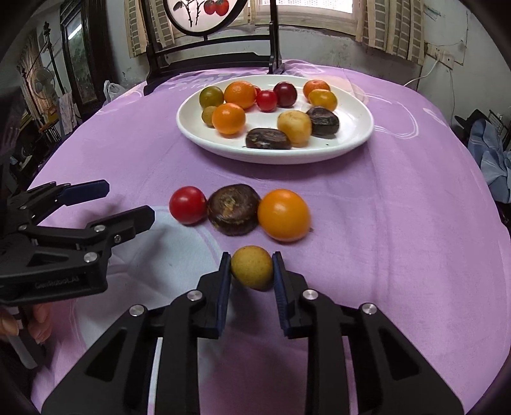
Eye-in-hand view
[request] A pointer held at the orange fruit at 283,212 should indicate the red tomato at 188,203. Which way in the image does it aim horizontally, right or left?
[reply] Left
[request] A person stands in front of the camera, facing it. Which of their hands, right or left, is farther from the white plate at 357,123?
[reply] Right
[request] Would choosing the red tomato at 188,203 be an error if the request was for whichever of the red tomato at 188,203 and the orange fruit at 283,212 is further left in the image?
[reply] No
